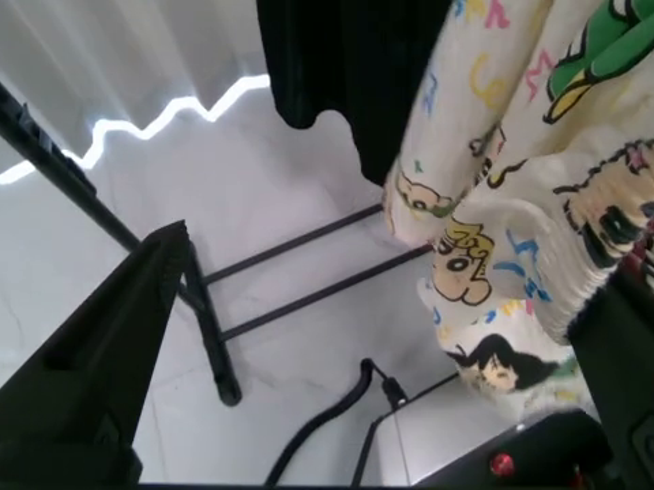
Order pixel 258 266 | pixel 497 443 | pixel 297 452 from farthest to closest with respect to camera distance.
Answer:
pixel 258 266 > pixel 297 452 > pixel 497 443

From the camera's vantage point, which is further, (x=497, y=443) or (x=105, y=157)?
(x=105, y=157)

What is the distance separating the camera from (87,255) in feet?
3.339

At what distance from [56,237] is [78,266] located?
105 mm

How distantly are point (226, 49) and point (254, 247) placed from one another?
485mm

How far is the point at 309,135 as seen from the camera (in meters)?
1.130

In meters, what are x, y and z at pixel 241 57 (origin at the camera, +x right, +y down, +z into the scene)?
(-0.212, -0.465, 1.095)

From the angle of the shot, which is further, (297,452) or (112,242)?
(112,242)

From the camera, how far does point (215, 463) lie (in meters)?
0.814

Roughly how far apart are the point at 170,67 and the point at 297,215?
1.556ft

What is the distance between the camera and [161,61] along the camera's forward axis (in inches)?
41.33

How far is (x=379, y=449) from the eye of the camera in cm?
59.4

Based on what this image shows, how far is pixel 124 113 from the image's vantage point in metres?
1.103

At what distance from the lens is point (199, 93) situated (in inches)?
43.32

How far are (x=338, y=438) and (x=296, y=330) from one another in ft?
0.743

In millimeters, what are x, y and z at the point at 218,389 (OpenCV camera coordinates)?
(-212, 283, 859)

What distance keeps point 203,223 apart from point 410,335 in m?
0.537

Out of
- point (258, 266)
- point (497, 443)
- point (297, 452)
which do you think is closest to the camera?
point (497, 443)

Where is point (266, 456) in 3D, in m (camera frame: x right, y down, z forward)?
(-0.113, 0.393, 0.816)

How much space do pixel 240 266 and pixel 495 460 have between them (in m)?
0.636

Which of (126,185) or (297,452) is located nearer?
(297,452)

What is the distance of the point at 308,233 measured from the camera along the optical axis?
3.340ft

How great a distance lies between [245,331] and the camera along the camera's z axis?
924 millimetres
